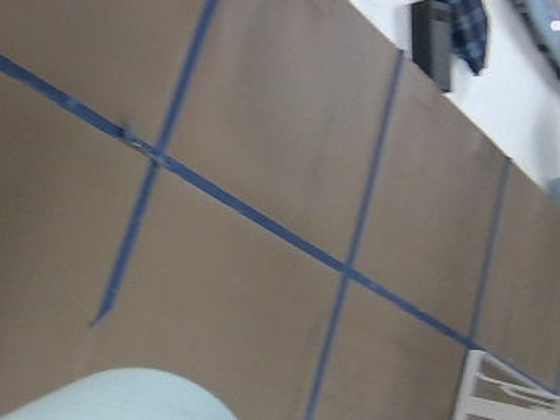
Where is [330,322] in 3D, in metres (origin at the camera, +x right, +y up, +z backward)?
(0.042, -0.095, -0.622)

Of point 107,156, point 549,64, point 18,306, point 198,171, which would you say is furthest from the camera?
point 549,64

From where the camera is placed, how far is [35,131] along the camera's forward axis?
1.510 ft

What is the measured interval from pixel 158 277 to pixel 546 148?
1.783ft

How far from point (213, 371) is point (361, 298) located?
0.16m

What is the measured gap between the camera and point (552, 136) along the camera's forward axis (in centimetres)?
88.8

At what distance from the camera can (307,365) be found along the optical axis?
1.984 feet

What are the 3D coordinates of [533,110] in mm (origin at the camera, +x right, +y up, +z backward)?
(283, 110, -867)

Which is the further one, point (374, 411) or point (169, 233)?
point (374, 411)

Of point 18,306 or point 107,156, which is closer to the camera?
point 18,306

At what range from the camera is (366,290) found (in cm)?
65.0

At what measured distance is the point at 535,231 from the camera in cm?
82.0

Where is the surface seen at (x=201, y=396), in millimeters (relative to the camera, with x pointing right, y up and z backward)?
(-18, -44, -170)

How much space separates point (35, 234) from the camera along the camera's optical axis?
45.8cm

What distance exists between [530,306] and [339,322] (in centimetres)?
28.1

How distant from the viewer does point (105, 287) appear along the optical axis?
48.8cm

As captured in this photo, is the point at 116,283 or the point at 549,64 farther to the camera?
the point at 549,64

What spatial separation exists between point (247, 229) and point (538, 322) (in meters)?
0.41

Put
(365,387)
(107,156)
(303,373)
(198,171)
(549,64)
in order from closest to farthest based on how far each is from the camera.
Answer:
(107,156)
(198,171)
(303,373)
(365,387)
(549,64)

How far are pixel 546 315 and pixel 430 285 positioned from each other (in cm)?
19.9

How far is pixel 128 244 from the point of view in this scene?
500 millimetres

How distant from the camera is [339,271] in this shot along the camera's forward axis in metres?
0.63

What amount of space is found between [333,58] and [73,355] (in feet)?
1.07
